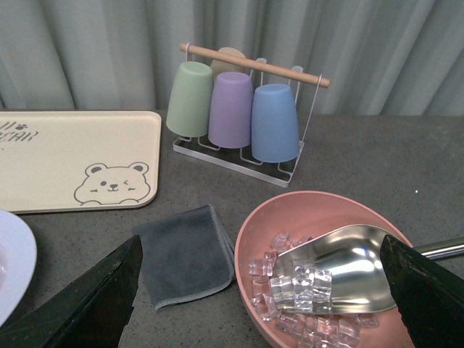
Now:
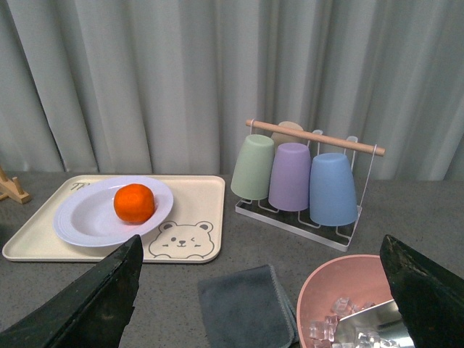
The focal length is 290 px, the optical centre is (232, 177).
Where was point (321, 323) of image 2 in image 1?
[260, 260]
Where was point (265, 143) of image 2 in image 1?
[203, 71]
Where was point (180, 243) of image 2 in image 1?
[112, 187]
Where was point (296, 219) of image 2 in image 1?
[238, 156]
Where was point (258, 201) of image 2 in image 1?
[198, 139]
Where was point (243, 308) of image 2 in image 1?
[183, 251]
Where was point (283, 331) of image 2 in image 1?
[223, 270]
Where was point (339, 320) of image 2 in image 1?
[278, 255]
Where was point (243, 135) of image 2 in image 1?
[178, 64]
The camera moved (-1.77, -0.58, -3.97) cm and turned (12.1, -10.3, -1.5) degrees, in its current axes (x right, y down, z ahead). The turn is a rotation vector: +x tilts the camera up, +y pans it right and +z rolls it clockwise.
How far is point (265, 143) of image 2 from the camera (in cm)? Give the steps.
In image 1: (203, 71)
Lens distortion: small
Corrected for the turn = (203, 71) rotated by (-12.1, 10.3, 1.5) degrees = (257, 137)
Shift in x = 257 - 265 = -8 px, too small to triangulate
Estimated depth: about 51.4 cm
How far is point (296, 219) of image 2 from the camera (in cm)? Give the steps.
In image 1: (238, 156)
Lens distortion: small
Corrected for the turn = (238, 156) rotated by (-12.1, 10.3, 1.5) degrees = (291, 219)
Shift in x = 291 - 296 = -5 px, too small to triangulate
Estimated depth: about 57.1 cm
